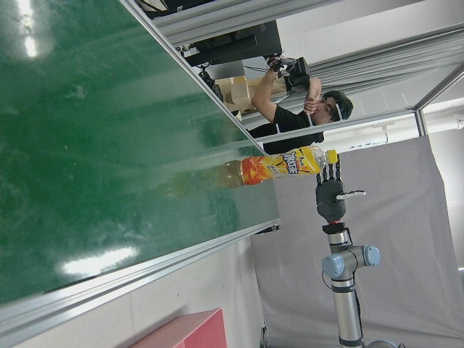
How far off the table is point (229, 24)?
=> 5.9 centimeters.
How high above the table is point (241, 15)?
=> 8.5 centimeters.
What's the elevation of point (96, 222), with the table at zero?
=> 0.0 centimeters.
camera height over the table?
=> 14.3 centimeters.
